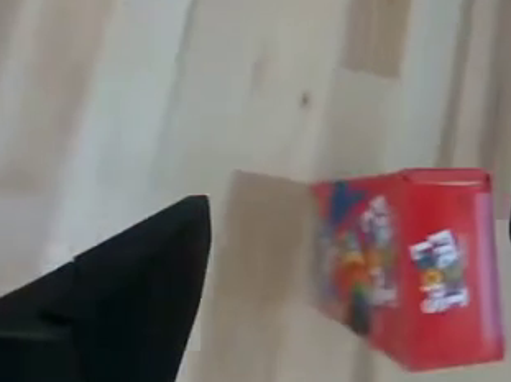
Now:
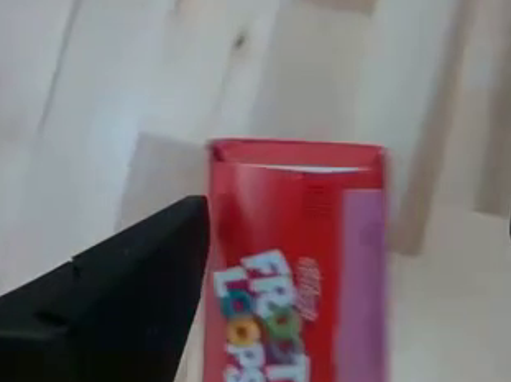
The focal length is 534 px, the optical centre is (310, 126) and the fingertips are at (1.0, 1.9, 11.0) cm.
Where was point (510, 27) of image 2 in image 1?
[488, 85]
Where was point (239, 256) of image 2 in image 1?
[424, 235]
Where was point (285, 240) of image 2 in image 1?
[447, 228]
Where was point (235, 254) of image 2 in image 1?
[422, 234]
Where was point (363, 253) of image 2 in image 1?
[486, 233]
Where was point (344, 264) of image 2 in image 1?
[478, 237]
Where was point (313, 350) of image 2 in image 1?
[469, 285]
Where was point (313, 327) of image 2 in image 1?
[468, 272]
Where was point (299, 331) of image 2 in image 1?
[461, 275]
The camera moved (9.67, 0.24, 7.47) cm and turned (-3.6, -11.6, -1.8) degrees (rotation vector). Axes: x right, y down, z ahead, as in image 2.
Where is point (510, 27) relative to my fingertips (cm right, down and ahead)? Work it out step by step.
Match in image 1: (488, 85)
Lens distortion: small
With the camera's turn undone = (488, 85) rotated by (3.6, 11.6, 1.8) degrees = (623, 53)
Parallax in x = 623 - 510 = 113 px
Pixels from centre = 623 - 310 = 313 px
Depth = (focal length · move right - pixels from centre · move ahead) / parallax = (534 · 9.67 - 313 · 7.47) / 113 = (5163.78 - 2338.11) / 113 = 2825.67 / 113 = 25.0 cm
Right of the camera = (x - centre x) · depth / focal length = (510 - 310) · 25.0 / 534 = 9.4 cm
Down from the camera = (y - centre y) · depth / focal length = (27 - 126) · 25.0 / 534 = -4.6 cm
From the fingertips = (right, down, depth) - fingertips = (9.4, -4.6, 25.0) - (1.0, 1.9, 11.0) = (8.4, -6.5, 14.0) cm
Between the fingers? no
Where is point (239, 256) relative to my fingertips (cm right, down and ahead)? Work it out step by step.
Match in image 1: (424, 235)
Lens distortion: small
With the camera's turn undone = (424, 235) rotated by (3.6, 11.6, 1.8) degrees = (539, 212)
Parallax in x = 539 - 239 = 300 px
Pixels from centre = 539 - 310 = 229 px
Depth = (focal length · move right - pixels from centre · move ahead) / parallax = (534 · 9.67 - 229 · 7.47) / 300 = (5163.78 - 1710.63) / 300 = 3453.15 / 300 = 11.5 cm
Right of the camera = (x - centre x) · depth / focal length = (239 - 310) · 11.5 / 534 = -1.5 cm
Down from the camera = (y - centre y) · depth / focal length = (256 - 126) · 11.5 / 534 = 2.8 cm
From the fingertips = (right, down, depth) - fingertips = (-1.5, 2.8, 11.5) - (1.0, 1.9, 11.0) = (-2.5, 0.9, 0.5) cm
Between the fingers? maybe
